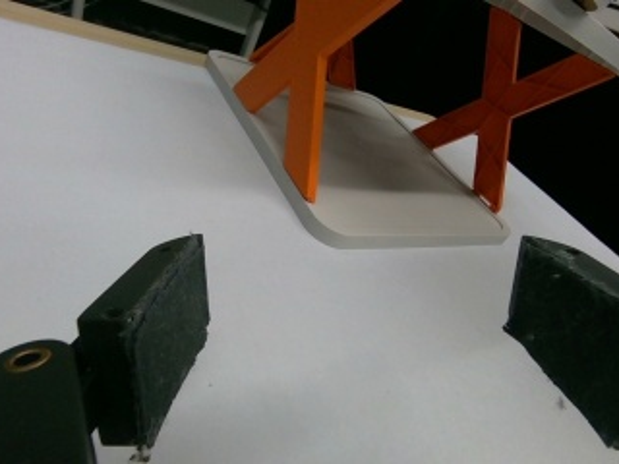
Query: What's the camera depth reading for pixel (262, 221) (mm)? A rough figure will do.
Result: 258 mm
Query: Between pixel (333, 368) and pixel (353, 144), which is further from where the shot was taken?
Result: pixel (353, 144)
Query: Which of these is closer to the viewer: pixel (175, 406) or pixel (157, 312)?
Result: pixel (157, 312)
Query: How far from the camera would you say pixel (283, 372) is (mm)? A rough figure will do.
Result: 183 mm
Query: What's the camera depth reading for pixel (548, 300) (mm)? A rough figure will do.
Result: 86 mm
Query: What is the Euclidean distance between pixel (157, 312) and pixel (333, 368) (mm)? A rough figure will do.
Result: 139 mm
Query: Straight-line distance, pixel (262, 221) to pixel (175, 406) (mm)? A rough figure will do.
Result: 128 mm
